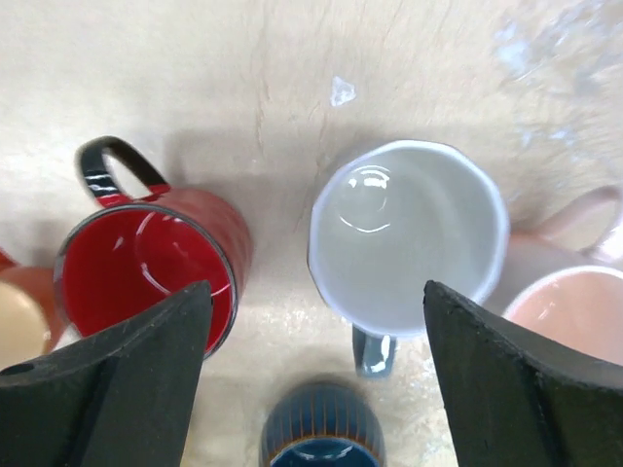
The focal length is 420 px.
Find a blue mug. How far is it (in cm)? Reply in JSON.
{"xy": [322, 428], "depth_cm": 25.7}
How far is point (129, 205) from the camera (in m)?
0.192
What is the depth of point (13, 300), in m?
0.236
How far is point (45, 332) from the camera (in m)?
0.241
